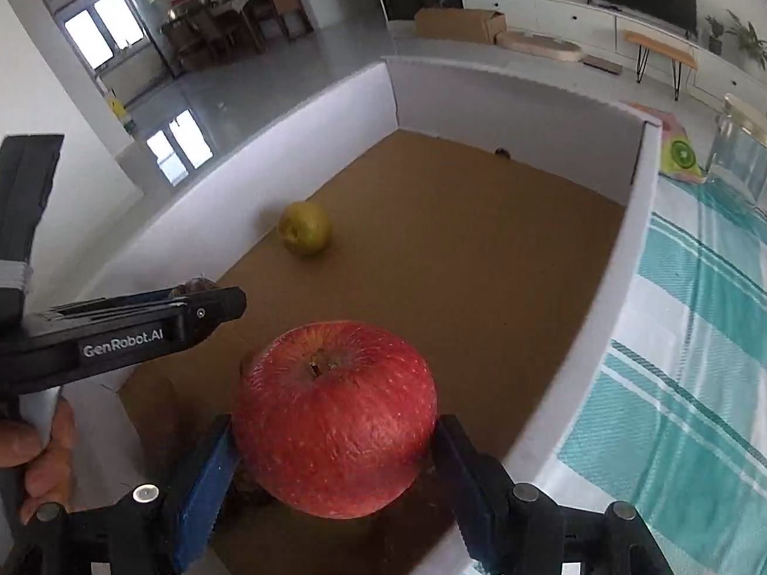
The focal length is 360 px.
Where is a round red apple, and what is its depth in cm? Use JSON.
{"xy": [336, 404], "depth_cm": 9.5}
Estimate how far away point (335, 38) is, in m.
2.59
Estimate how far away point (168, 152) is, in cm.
211.3
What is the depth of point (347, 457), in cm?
9.2
